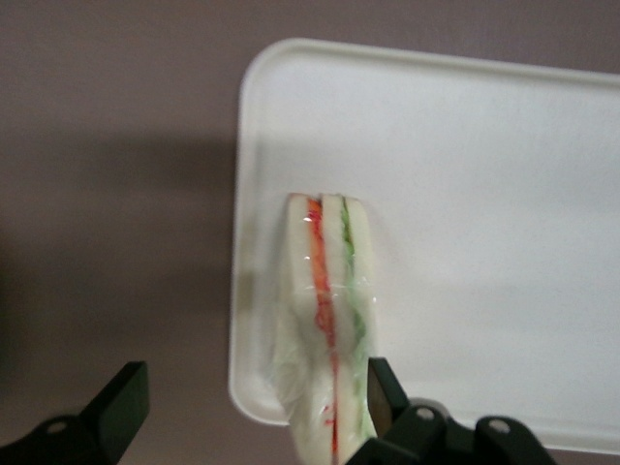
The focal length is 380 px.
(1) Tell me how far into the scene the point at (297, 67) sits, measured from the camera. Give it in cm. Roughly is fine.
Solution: About 22 centimetres from the camera.
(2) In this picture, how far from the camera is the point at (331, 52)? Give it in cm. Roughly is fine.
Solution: It's 22 centimetres away.
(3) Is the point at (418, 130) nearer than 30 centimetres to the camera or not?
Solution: Yes
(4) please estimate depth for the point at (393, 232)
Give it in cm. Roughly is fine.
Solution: Its depth is about 25 centimetres.
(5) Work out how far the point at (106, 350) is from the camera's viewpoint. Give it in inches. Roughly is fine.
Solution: It's roughly 11 inches from the lens.
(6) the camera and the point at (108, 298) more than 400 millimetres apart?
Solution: No
